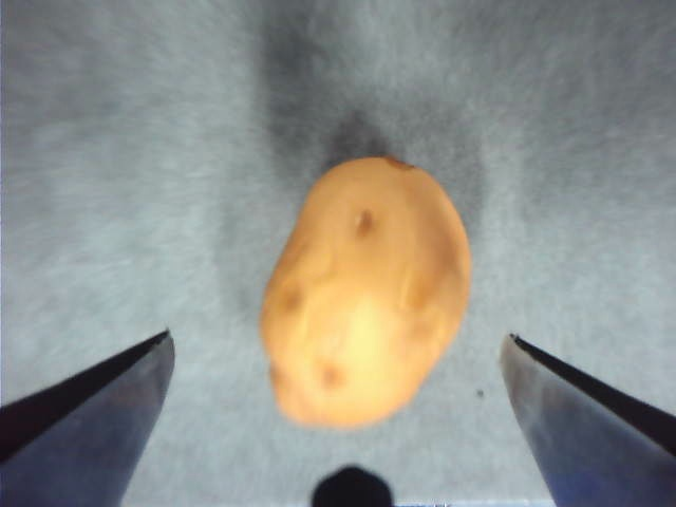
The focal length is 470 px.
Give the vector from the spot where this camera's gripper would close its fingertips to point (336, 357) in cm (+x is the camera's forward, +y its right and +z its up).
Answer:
(1.5, -0.3, -0.7)

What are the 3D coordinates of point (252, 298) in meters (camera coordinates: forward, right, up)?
(0.211, -0.041, -0.021)

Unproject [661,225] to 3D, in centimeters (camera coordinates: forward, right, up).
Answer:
(18.3, 12.0, 1.0)

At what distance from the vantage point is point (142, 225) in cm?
20.7

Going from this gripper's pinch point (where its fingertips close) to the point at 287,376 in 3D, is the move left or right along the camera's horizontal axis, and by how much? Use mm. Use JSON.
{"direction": "left", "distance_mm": 19}

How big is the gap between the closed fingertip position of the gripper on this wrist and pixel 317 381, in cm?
2.6

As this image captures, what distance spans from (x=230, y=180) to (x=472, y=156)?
0.097 metres

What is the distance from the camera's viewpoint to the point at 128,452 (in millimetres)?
103

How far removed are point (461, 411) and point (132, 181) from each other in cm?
17.5

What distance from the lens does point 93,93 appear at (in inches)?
7.59

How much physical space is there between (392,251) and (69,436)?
0.092 m

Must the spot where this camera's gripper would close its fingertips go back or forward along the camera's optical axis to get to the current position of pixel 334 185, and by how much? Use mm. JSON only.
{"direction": "forward", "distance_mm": 26}

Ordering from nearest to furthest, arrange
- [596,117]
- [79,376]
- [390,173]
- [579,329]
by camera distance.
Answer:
1. [79,376]
2. [390,173]
3. [596,117]
4. [579,329]

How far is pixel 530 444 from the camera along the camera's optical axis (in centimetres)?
11.9

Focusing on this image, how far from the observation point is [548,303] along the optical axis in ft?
0.645

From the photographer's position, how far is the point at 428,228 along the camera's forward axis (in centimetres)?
14.6

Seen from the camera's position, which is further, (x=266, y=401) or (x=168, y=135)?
(x=266, y=401)

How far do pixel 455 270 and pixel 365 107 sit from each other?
7.5 cm

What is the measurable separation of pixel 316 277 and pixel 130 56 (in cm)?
11.9

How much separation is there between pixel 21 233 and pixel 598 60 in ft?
0.810

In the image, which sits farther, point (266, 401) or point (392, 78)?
point (266, 401)

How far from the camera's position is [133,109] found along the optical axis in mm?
193

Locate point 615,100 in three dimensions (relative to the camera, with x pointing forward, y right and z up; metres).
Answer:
(0.173, 0.097, 0.055)

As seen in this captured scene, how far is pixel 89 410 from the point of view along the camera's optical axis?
0.089 meters

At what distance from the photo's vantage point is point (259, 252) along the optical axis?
0.204 m

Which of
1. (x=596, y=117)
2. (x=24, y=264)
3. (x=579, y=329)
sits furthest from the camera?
(x=24, y=264)
